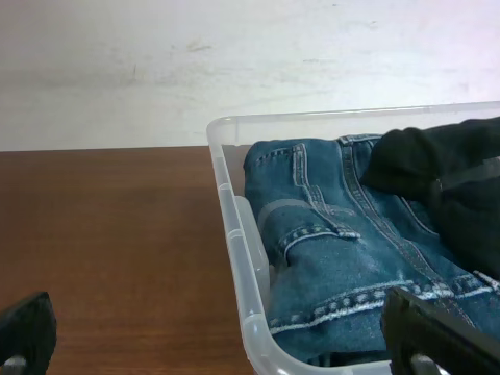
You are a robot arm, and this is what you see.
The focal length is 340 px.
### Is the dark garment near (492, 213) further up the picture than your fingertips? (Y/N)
Y

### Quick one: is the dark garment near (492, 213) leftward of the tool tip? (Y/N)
N

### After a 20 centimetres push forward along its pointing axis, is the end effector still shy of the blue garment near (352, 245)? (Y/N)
N

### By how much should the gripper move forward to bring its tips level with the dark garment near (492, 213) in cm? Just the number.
11.8

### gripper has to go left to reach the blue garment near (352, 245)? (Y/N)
N

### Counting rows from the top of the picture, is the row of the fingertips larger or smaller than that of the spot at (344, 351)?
smaller

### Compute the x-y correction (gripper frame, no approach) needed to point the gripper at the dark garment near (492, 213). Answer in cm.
right: 17.7, then down: 3.8

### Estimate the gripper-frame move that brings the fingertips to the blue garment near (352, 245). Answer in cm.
right: 8.2, then down: 5.1, then forward: 10.1

